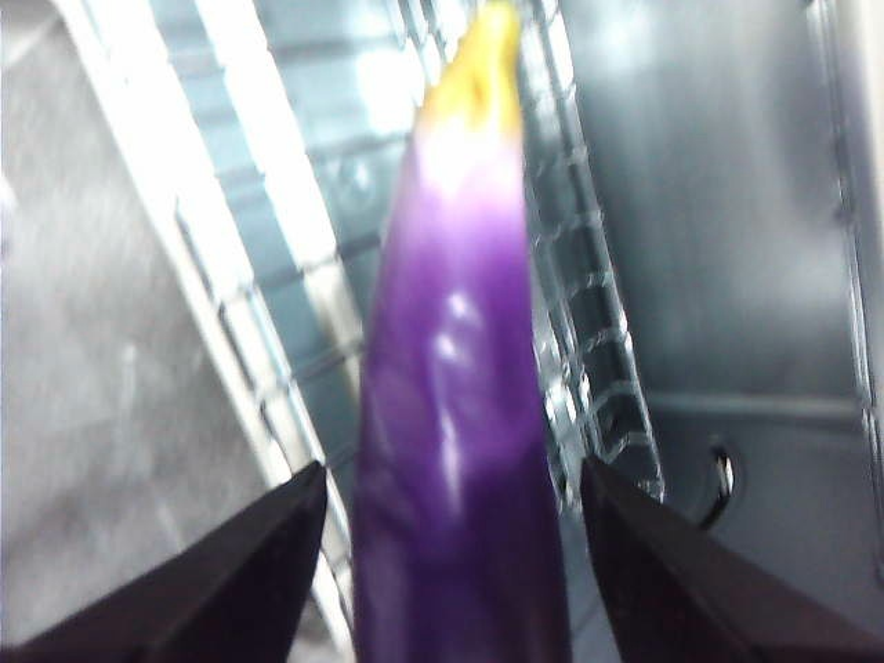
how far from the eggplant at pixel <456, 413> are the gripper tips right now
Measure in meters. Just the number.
0.030
